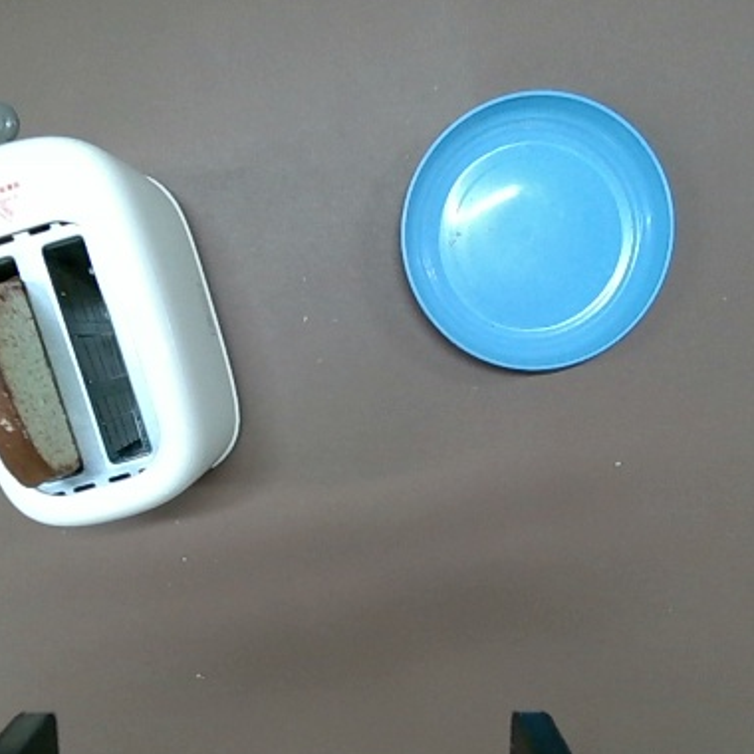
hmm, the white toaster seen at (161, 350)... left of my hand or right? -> left
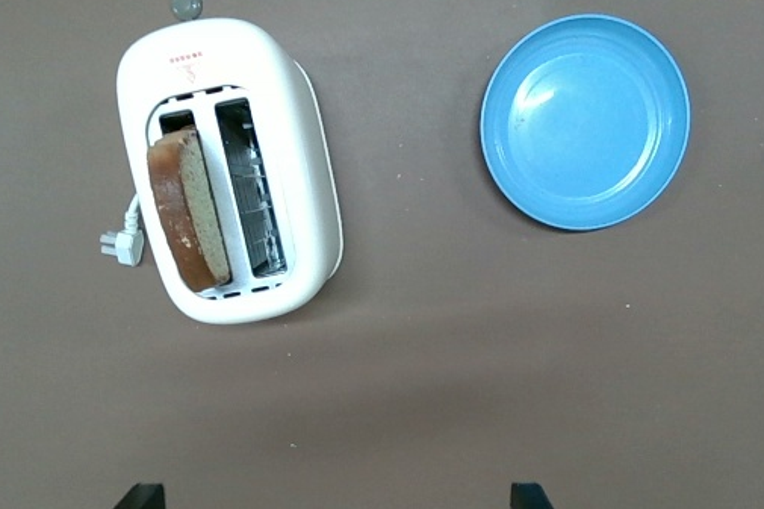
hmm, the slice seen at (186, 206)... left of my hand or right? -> left
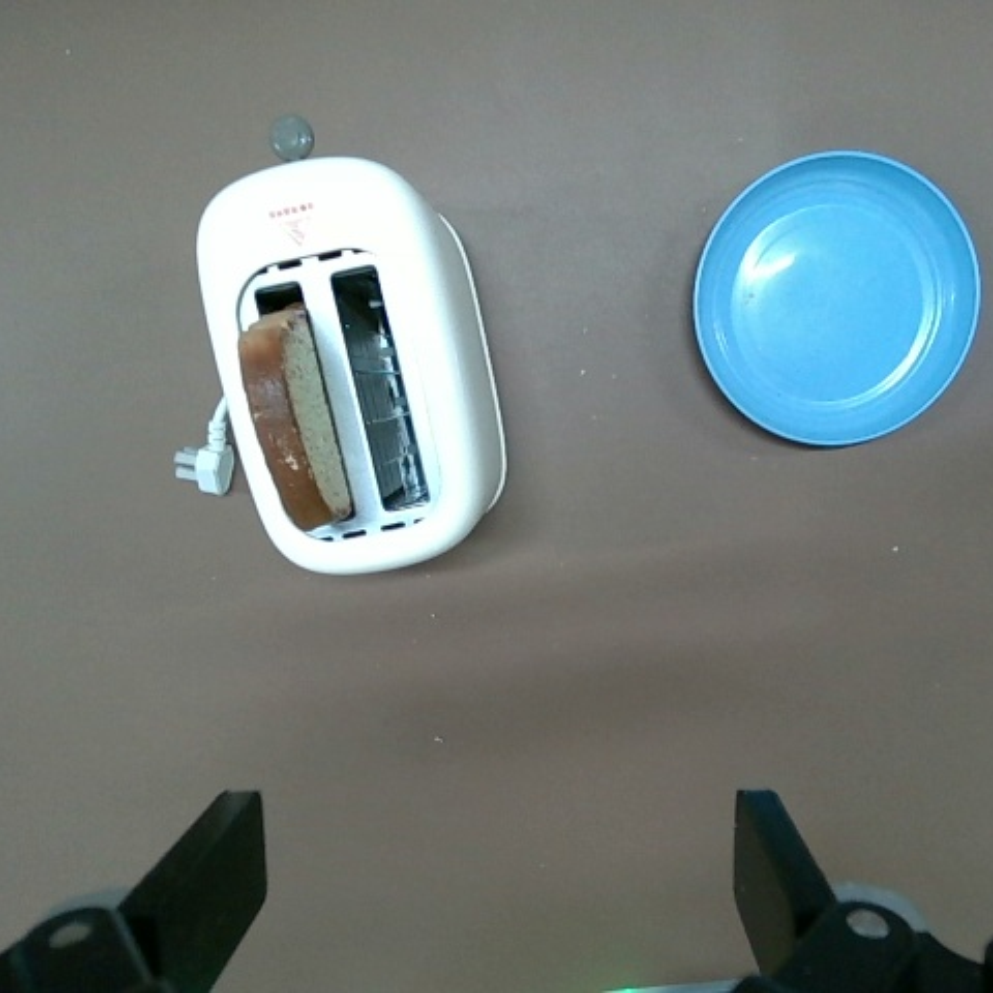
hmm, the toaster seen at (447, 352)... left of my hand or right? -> left
